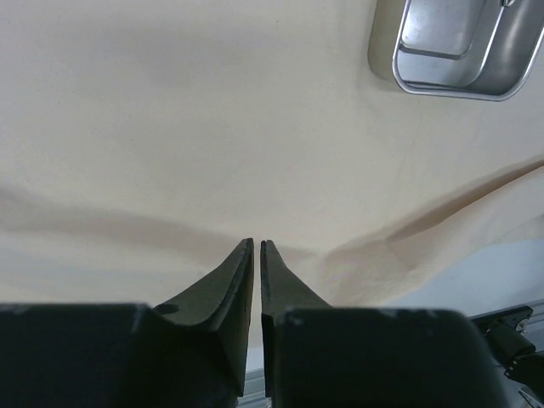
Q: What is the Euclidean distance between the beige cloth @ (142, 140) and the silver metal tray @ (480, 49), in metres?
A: about 0.340 metres
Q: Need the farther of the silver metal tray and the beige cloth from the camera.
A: the silver metal tray
